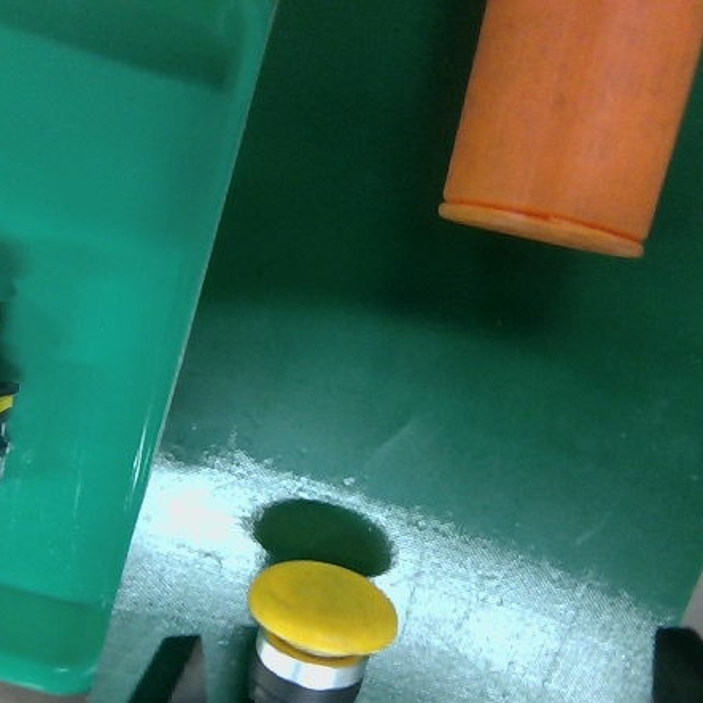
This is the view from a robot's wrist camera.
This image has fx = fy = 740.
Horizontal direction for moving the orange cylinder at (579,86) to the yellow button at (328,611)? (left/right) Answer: Left
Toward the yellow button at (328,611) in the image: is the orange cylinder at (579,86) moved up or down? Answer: Down
